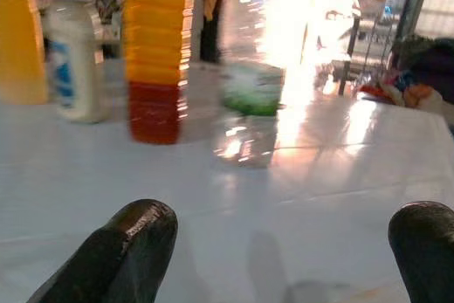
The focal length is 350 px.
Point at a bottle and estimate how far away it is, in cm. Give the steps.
Position in the image: (72, 18)
Opposite edges: (52, 59), (102, 54)
Size in the image = sqrt((102 - 52)**2 + (59 - 54)**2) = 50 px
True size ~ 4.8 cm
Distance = focal length * true size / size in the image = 350 * 4.8 / 50 = 33.6 cm
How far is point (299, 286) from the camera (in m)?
0.194
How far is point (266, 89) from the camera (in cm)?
29.2
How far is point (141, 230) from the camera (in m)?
0.082
